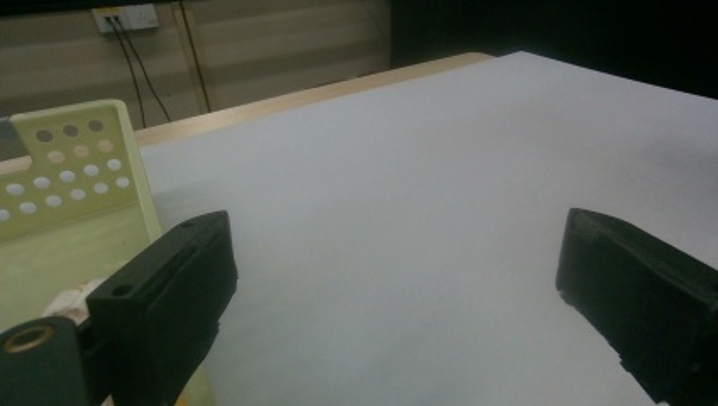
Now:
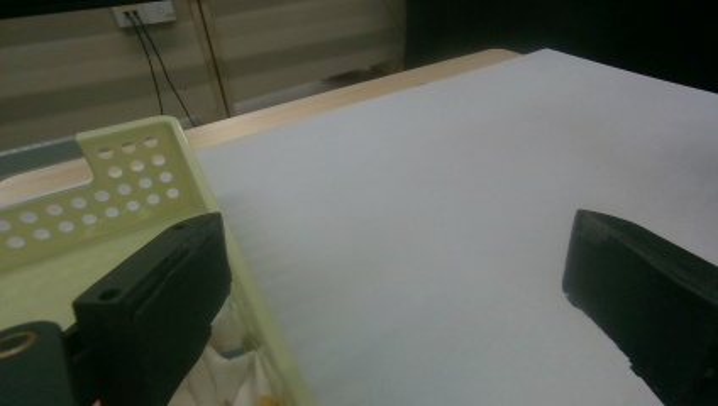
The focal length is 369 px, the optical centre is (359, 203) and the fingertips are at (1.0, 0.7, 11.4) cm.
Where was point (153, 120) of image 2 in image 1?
[98, 104]
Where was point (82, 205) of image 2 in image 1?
[19, 192]
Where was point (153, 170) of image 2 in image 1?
[99, 156]
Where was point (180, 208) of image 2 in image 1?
[130, 198]
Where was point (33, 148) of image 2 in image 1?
out of view
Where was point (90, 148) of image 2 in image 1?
[27, 130]
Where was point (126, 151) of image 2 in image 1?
[68, 135]
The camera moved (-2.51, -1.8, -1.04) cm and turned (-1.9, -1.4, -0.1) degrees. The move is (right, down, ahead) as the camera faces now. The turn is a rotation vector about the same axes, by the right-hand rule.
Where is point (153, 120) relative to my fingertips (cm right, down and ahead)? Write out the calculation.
Match in image 1: (98, 104)
Lens distortion: small
With the camera's turn undone = (98, 104) rotated by (1.9, 1.4, 0.1) degrees = (109, 92)
Parallax in x = 109 - 153 = -44 px
Pixels from centre = 109 - 359 = -250 px
Depth = (focal length · move right - pixels from centre · move ahead) / parallax = (369 · (-2.51) - (-250) · (-1.04)) / (-44) = (-926.19 - 260) / (-44) = -1186.19 / (-44) = 27.0 cm
Right of the camera = (x - centre x) · depth / focal length = (153 - 359) · 27.0 / 369 = -15.1 cm
Down from the camera = (y - centre y) · depth / focal length = (120 - 203) · 27.0 / 369 = -6.1 cm
From the fingertips = (right, down, depth) - fingertips = (-15.1, -6.1, 27.0) - (1.0, 0.7, 11.4) = (-16.1, -6.8, 15.6) cm
Would closing now pinch that exact spot? no
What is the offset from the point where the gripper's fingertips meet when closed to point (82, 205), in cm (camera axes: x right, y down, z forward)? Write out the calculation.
Match in image 1: (19, 192)
Lens distortion: small
With the camera's turn undone = (19, 192) rotated by (1.9, 1.4, 0.1) degrees = (35, 180)
Parallax in x = 35 - 82 = -47 px
Pixels from centre = 35 - 359 = -324 px
Depth = (focal length · move right - pixels from centre · move ahead) / parallax = (369 · (-2.51) - (-324) · (-1.04)) / (-47) = (-926.19 - 336.96) / (-47) = -1263.15 / (-47) = 26.9 cm
Right of the camera ≈ -20.5 cm
Down from the camera ≈ 0.2 cm
From the fingertips = (right, down, depth) - fingertips = (-20.5, 0.2, 26.9) - (1.0, 0.7, 11.4) = (-21.5, -0.5, 15.5) cm
Would closing now pinch that exact spot? no
